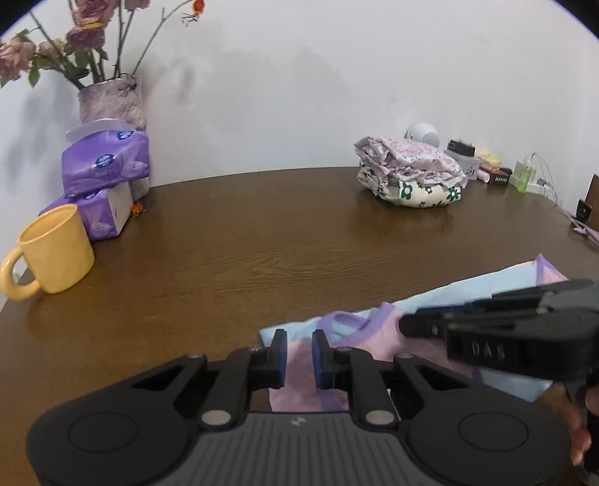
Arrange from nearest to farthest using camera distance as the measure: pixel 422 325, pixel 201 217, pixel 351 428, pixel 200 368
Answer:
pixel 351 428 → pixel 200 368 → pixel 422 325 → pixel 201 217

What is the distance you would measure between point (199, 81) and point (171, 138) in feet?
0.433

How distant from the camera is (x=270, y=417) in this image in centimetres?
6.1

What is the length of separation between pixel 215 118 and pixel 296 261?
0.389 meters

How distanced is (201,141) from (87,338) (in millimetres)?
451

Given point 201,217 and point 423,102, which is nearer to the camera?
point 201,217

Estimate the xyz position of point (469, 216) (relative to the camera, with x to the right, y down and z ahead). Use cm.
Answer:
(30.7, -9.8, 43.0)

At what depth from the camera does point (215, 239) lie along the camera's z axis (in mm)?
334

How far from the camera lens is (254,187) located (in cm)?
48.4

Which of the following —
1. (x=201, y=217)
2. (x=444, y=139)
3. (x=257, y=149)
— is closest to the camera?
(x=201, y=217)

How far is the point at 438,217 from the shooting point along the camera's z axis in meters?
0.412

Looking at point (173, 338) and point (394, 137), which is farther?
point (394, 137)

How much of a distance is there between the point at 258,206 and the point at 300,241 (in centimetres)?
11.7

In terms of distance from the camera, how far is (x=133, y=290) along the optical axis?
10.00 inches

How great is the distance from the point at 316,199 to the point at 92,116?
0.412 metres

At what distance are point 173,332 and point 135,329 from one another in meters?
0.038

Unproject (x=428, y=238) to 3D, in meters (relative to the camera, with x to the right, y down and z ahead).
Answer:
(0.178, -0.045, 0.354)

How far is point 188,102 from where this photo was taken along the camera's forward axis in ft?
1.479

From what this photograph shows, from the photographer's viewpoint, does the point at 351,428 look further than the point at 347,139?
No

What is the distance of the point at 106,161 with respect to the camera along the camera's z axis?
0.282m

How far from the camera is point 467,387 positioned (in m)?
0.066

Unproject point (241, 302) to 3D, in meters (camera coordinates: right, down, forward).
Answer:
(-0.053, 0.029, 0.248)

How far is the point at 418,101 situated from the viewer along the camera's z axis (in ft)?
1.820
